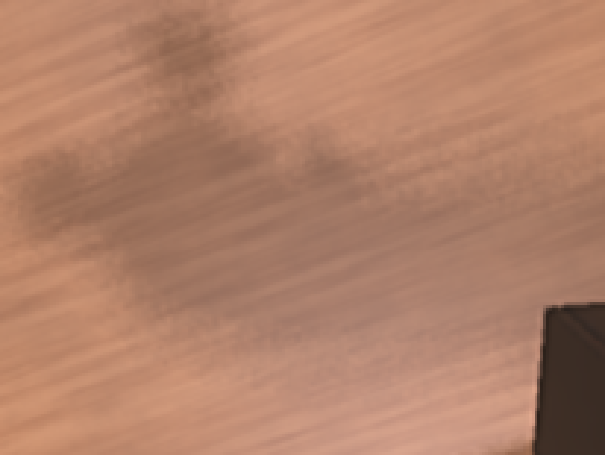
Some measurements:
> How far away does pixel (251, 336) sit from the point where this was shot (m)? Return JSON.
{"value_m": 0.375}
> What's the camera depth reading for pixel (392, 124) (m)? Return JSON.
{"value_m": 0.350}
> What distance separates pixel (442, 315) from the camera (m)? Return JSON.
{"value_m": 0.384}
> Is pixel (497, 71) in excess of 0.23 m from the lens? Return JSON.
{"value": true}
